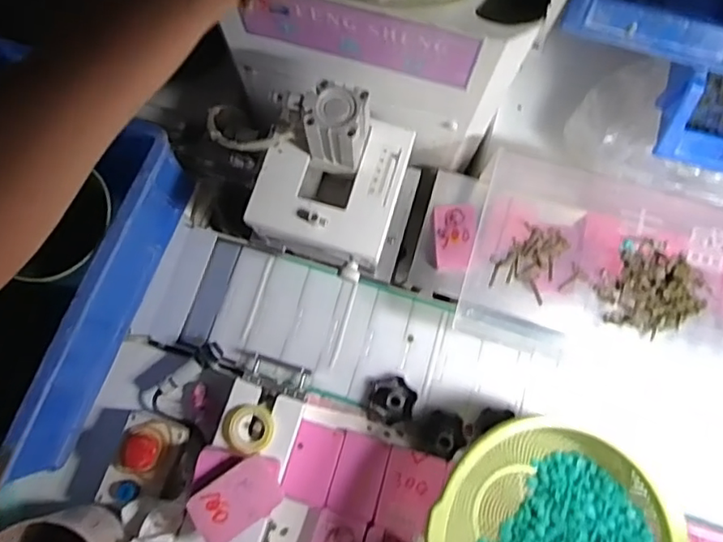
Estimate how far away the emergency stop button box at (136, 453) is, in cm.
54.9
